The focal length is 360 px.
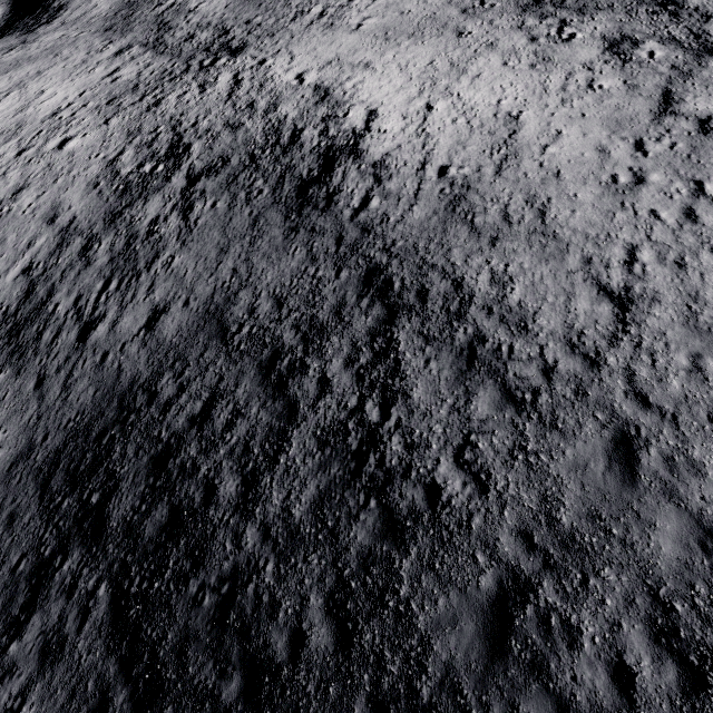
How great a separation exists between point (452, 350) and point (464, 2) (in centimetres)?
2843

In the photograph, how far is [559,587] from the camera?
6.70 meters

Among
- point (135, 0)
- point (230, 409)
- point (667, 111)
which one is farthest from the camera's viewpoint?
point (135, 0)

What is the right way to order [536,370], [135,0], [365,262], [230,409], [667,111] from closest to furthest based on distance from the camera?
[536,370] < [230,409] < [365,262] < [667,111] < [135,0]

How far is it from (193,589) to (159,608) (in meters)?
0.93

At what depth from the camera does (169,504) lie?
9664 millimetres

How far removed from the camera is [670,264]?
32.2 ft

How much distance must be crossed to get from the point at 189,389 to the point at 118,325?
4851 mm

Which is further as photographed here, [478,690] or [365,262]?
[365,262]

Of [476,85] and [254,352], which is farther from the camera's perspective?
[476,85]

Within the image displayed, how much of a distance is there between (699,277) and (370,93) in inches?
688

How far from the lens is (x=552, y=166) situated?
42.9 ft

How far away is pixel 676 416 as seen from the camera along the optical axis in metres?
7.72

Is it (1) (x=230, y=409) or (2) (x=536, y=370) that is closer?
(2) (x=536, y=370)

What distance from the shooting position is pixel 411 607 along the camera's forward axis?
714 centimetres

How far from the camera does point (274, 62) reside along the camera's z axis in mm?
23938

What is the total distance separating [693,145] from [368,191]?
11494mm

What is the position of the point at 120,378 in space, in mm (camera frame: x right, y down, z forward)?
(-8102, 747, 12258)

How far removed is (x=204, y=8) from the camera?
3500 cm

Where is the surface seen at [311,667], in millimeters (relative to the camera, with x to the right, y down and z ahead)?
(-902, 6223, 7125)

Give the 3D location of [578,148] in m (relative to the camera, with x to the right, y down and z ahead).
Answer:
(8.37, -7.82, 13.42)

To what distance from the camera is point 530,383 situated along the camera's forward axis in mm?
8820

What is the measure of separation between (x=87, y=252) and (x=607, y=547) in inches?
830
